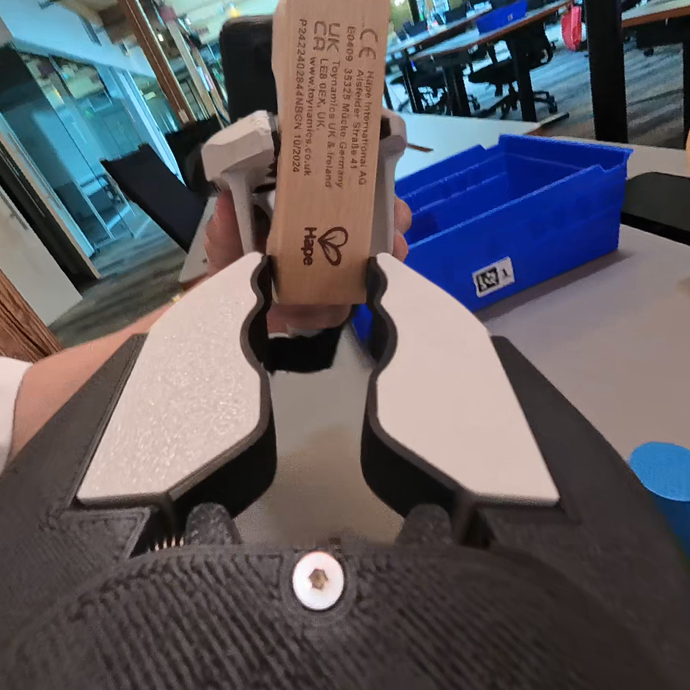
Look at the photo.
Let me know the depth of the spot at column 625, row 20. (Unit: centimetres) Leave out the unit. 164.8
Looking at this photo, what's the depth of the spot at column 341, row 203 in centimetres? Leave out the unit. 12.6
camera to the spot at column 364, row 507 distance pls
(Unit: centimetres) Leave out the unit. 32.0
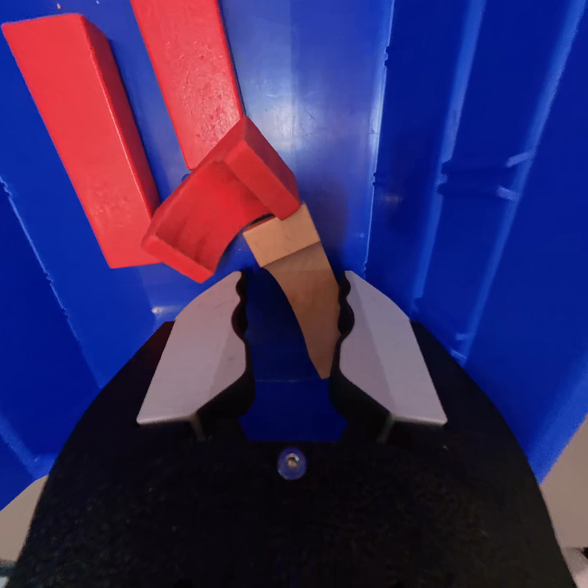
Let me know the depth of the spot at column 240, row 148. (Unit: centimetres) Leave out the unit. 7.6
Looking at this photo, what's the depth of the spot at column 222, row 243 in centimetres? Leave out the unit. 11.9
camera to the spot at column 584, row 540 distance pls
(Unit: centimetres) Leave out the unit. 29.1
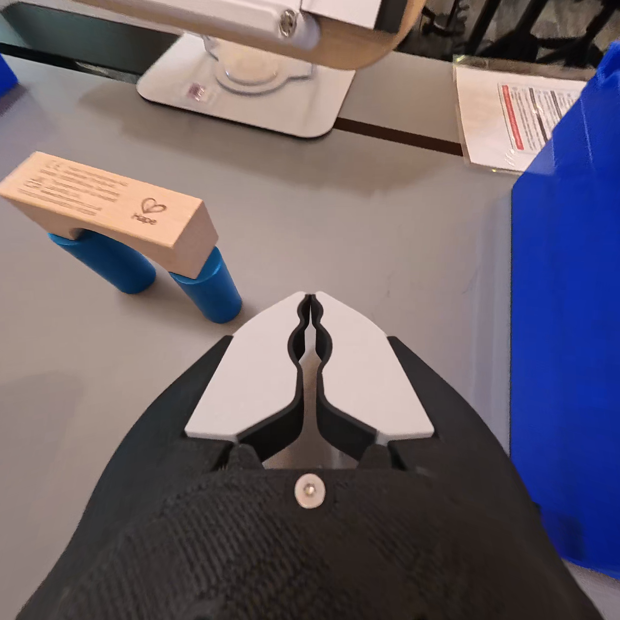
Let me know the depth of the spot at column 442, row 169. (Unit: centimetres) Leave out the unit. 26.5
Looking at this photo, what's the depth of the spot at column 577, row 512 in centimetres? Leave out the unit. 11.5
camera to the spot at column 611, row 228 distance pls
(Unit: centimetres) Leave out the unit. 13.0
